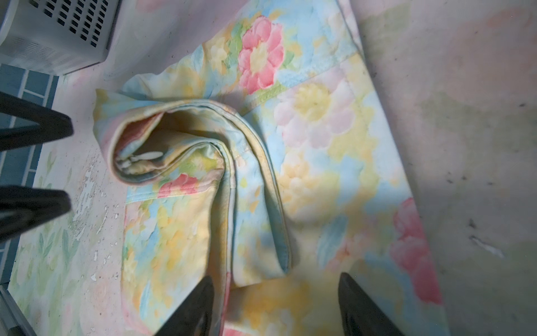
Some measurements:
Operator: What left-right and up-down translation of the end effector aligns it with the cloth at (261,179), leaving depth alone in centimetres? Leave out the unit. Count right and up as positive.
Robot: -0.5, 2.9
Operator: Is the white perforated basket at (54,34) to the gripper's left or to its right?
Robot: left
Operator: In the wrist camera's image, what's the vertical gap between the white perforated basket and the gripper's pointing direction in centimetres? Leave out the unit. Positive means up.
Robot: 13.6
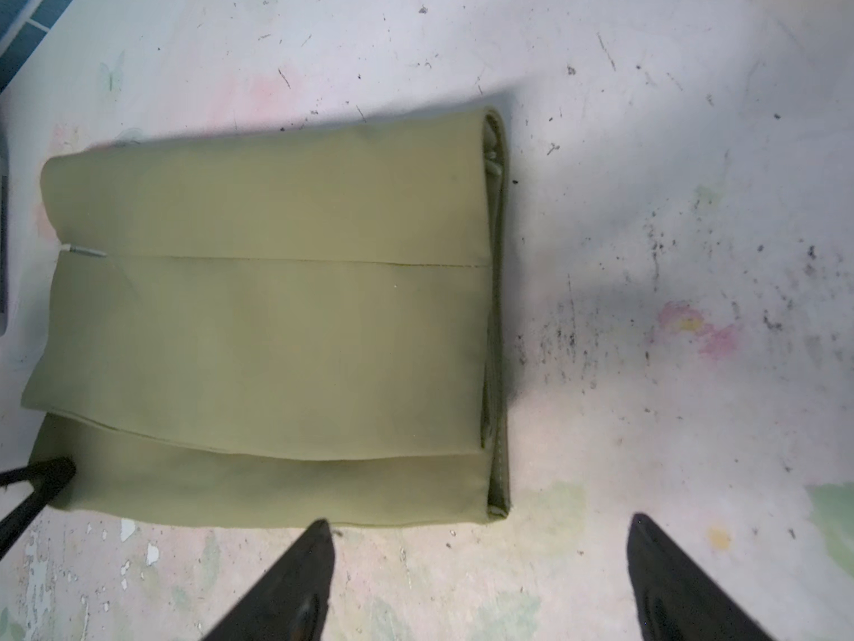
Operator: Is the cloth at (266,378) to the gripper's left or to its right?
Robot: left
